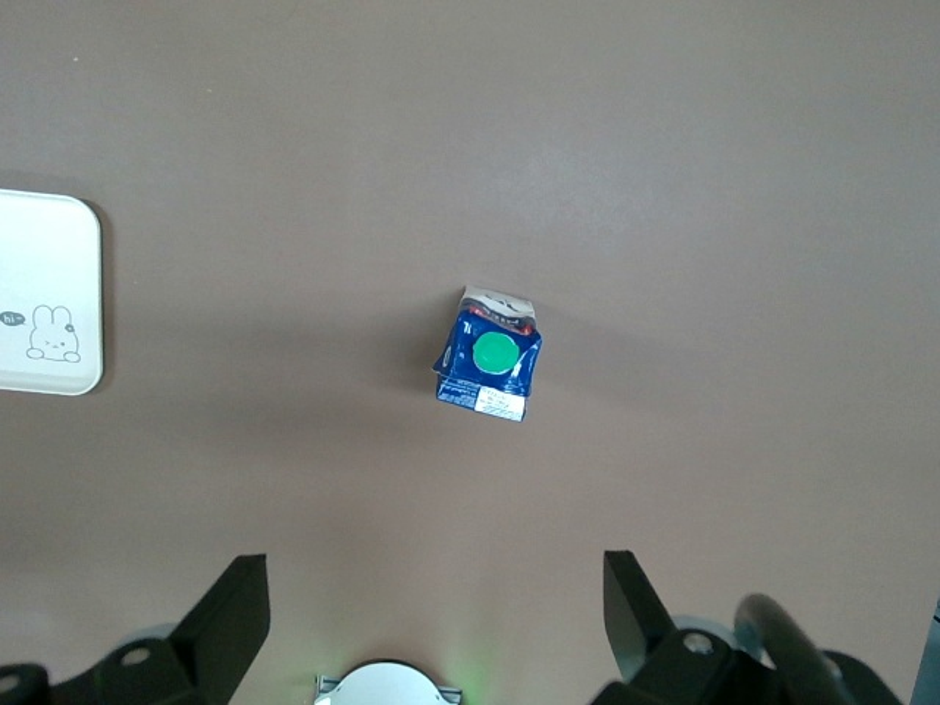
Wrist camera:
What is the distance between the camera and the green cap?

0.439m

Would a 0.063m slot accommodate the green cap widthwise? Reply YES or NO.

YES

